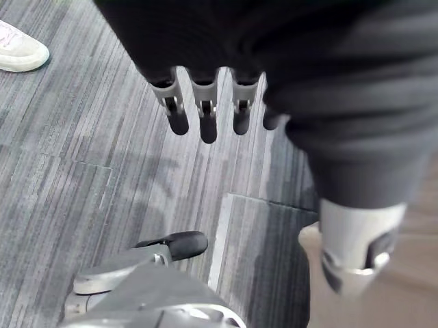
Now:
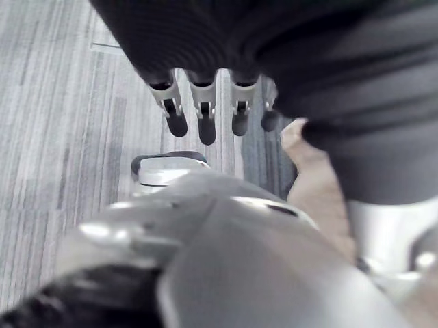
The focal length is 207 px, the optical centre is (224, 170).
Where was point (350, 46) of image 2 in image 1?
on the gripper
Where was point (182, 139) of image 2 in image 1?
[228, 156]
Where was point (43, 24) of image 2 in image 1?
hidden
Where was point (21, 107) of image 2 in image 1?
[112, 96]
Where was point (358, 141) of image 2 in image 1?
on the gripper
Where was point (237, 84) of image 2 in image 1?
on the gripper
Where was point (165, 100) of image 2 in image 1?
on the gripper
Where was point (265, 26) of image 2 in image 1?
on the gripper
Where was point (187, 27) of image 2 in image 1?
on the gripper
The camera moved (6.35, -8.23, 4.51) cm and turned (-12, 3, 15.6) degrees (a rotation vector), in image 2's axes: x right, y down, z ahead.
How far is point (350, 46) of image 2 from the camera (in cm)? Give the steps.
Match in image 1: it moves with the camera, so can't triangulate
Depth ≈ 4.6 cm
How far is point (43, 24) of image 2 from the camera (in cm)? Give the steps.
Match in image 1: hidden, so can't triangulate
Depth ≈ 51.2 cm
